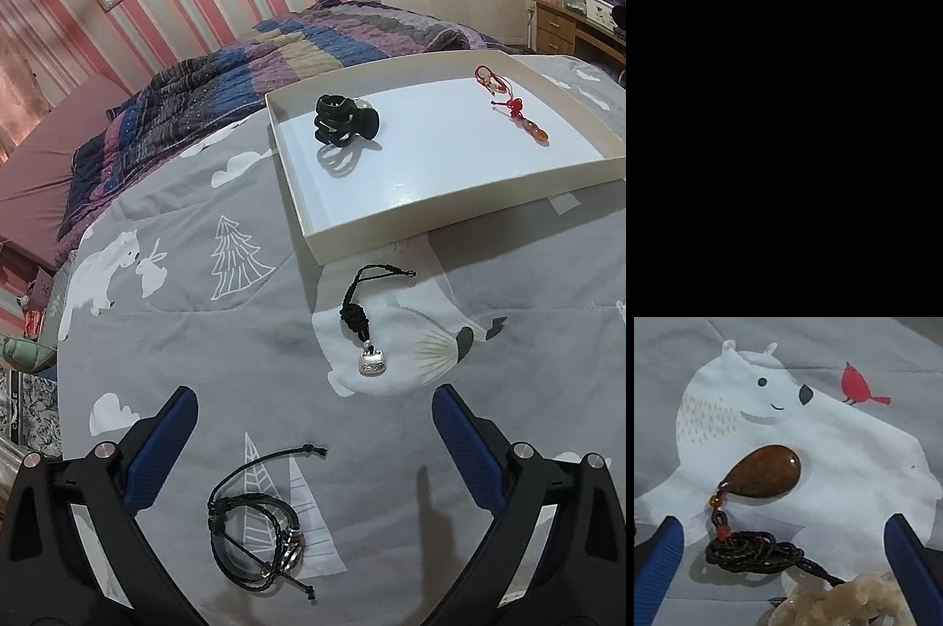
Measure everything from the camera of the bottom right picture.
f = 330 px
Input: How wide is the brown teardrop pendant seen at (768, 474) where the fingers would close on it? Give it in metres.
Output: Approx. 0.024m
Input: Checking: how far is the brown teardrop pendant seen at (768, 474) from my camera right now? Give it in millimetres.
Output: Approx. 153mm
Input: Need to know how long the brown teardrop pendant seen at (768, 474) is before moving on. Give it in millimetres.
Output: Approx. 34mm
